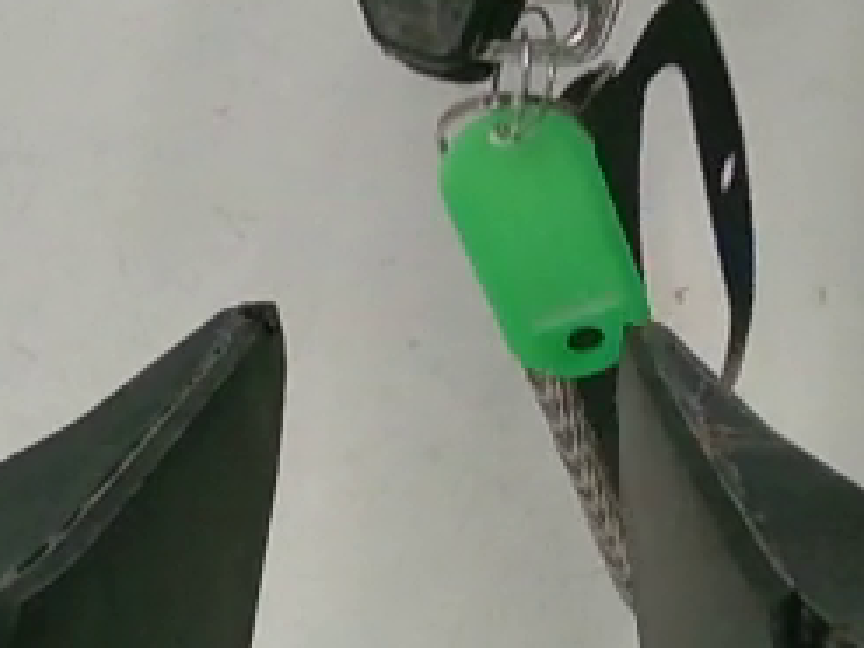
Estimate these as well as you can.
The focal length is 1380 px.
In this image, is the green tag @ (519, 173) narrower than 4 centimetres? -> Yes
